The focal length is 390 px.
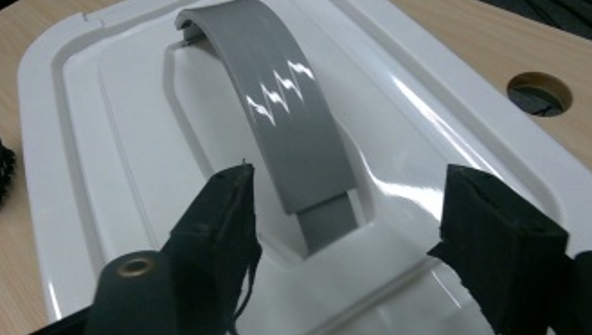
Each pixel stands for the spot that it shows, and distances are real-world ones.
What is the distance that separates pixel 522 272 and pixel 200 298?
5.9 centimetres

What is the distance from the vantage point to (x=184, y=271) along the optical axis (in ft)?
0.235

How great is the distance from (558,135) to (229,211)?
0.294 m

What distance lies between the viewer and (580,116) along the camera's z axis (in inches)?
11.39

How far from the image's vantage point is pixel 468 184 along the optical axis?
88 millimetres

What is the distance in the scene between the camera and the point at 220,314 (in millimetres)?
74

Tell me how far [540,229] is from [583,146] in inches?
10.51

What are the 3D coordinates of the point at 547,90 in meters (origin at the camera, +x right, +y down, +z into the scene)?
(0.215, -0.065, 0.321)

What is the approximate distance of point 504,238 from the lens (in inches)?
2.84

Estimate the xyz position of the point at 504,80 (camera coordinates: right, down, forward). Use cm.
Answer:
(17.5, -7.3, 31.8)

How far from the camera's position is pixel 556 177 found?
0.209 m

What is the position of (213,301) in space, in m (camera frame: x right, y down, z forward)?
(-0.015, 0.025, 0.073)

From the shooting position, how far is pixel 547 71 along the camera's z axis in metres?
0.318

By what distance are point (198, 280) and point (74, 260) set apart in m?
0.180

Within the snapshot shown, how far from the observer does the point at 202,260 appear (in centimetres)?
7.1

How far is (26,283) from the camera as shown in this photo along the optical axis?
279 millimetres

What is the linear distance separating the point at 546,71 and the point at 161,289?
36.1 centimetres
